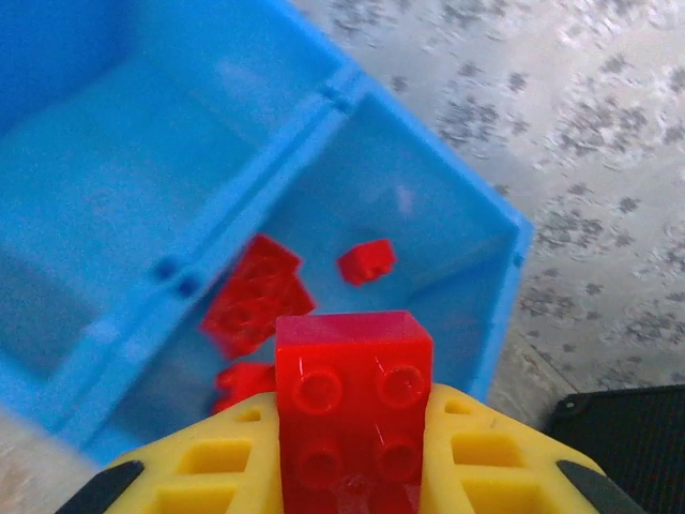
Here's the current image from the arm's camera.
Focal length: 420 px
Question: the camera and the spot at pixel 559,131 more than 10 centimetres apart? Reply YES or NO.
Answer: YES

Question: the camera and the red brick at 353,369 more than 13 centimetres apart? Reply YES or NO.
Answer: NO

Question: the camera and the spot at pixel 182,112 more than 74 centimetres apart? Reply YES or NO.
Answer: NO

